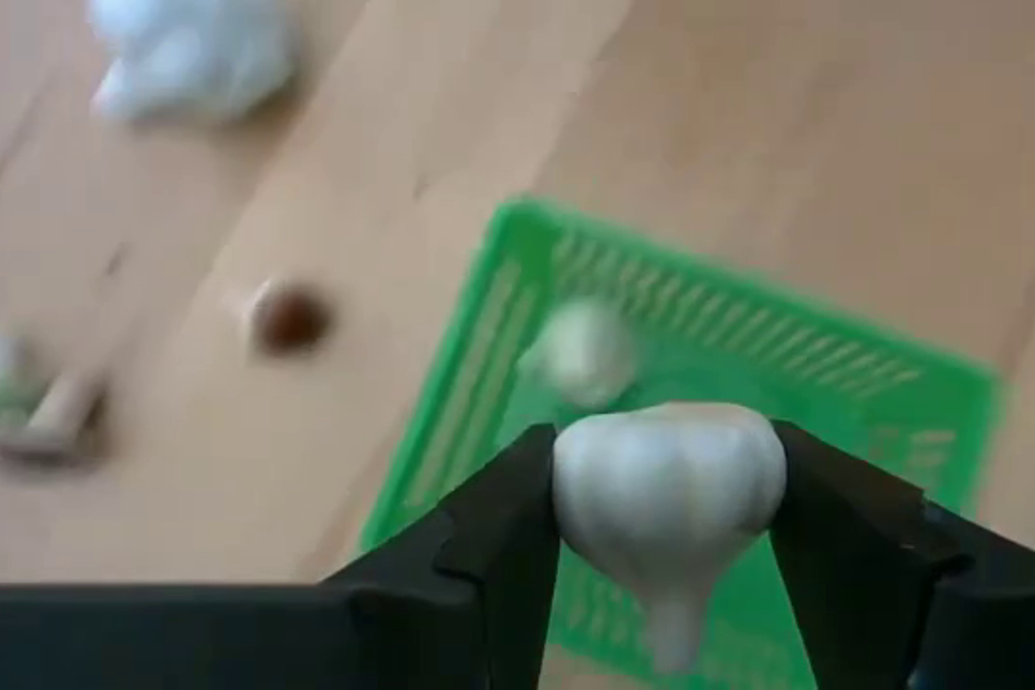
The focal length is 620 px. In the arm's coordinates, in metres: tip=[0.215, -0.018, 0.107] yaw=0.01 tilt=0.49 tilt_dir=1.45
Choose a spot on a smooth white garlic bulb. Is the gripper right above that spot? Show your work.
Smooth white garlic bulb: pixel (667, 483)
Spot straight below the gripper: (654, 459)
Offset right in the image ≈ -0.002 m
Offset up in the image ≈ -0.003 m
Image right, in the arm's axes = (cos(yaw), sin(yaw)) = (cos(0.01), sin(0.01)) = (1.000, 0.010)
Image up, in the arm's axes = (-sin(yaw), cos(yaw)) = (-0.010, 1.000)
Move = offset right * image right + offset up * image up = -0.002 * (1.000, 0.010) + (-0.003) * (-0.010, 1.000) = (-0.002, -0.003) m
New position = tip + move = (0.215, -0.018) + (-0.002, -0.003) = (0.213, -0.021) m
Distance to move = sqrt((-0.002)^2 + (-0.003)^2) = 0.004 m
Lined up (within 0.02 m)? 0.004 < 0.02, so yes
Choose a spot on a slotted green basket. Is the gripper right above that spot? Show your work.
Slotted green basket: pixel (823, 413)
Spot straight below the gripper: (654, 459)
Offset right in the image ≈ 0.079 m
Offset up in the image ≈ 0.012 m
Image right, in the arm's axes = (cos(yaw), sin(yaw)) = (cos(0.01), sin(0.01)) = (1.000, 0.010)
Image up, in the arm's axes = (-sin(yaw), cos(yaw)) = (-0.010, 1.000)
Move = offset right * image right + offset up * image up = 0.079 * (1.000, 0.010) + 0.012 * (-0.010, 1.000) = (0.079, 0.013) m
New position = tip + move = (0.215, -0.018) + (0.079, 0.013) = (0.294, -0.005) m
Distance to move = sqrt(0.079^2 + 0.013^2) = 0.080 m
Lined up (within 0.02 m)? 0.080 >= 0.02, so no
